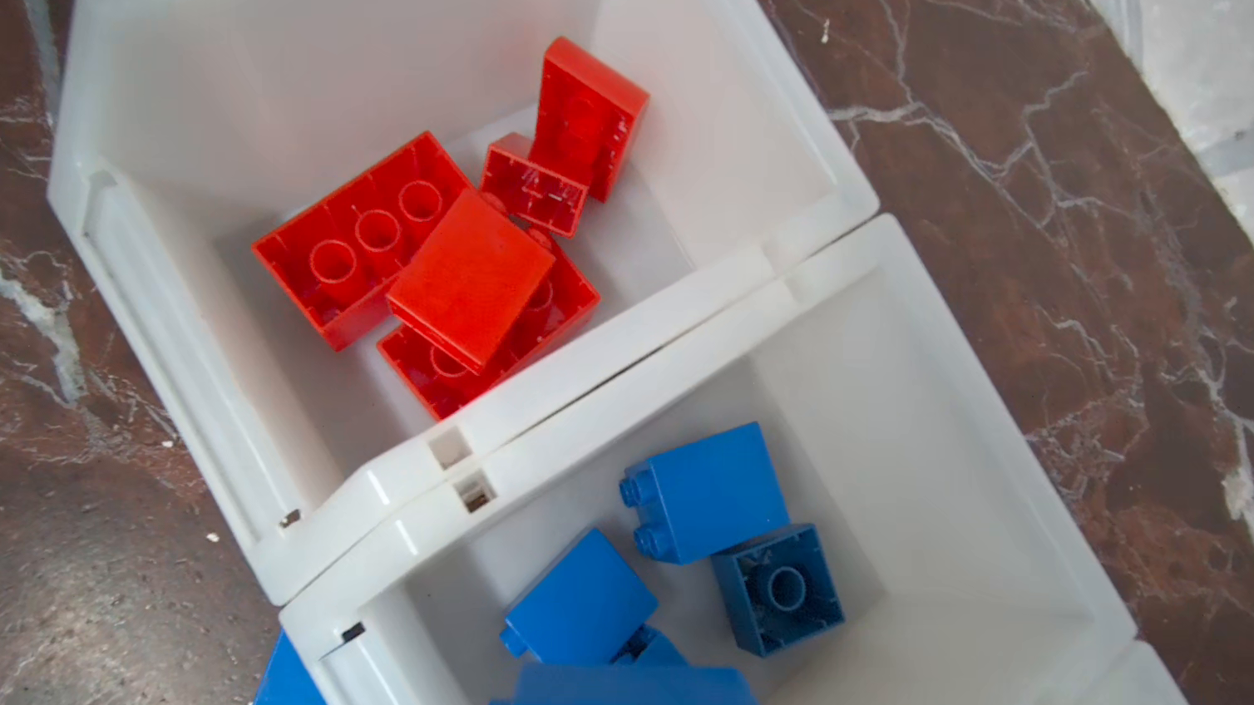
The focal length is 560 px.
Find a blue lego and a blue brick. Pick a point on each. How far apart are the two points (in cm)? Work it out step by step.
Blue lego: at (705, 496), depth ~ 17.3 cm
Blue brick: at (782, 604), depth ~ 18.8 cm
Difference in the image plane ~ 4.5 cm
Depth difference = 18.8 - 17.3 = 1.5 cm
Distance = sqrt(difference in the image plane**2 + depth difference**2) = sqrt(4.5**2 + 1.5**2) = 4.7 cm
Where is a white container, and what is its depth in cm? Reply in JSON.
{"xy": [267, 60], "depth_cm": 14.1}
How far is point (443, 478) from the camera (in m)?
0.113
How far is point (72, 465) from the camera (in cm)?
16.8
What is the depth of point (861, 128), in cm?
25.1
